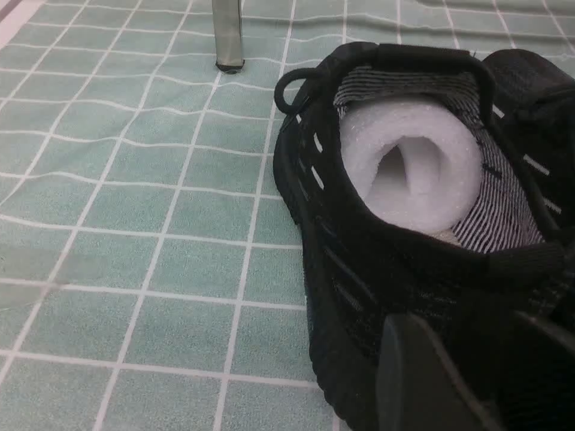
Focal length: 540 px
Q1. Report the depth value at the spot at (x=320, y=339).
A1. ~0.229 metres

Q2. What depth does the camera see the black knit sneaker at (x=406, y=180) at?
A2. ~0.268 metres

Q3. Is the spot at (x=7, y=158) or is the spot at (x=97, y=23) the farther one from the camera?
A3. The spot at (x=97, y=23)

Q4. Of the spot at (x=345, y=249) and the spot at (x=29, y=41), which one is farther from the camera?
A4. The spot at (x=29, y=41)

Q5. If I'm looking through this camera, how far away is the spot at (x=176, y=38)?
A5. ~0.475 metres

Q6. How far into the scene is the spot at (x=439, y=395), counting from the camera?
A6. ~0.088 metres

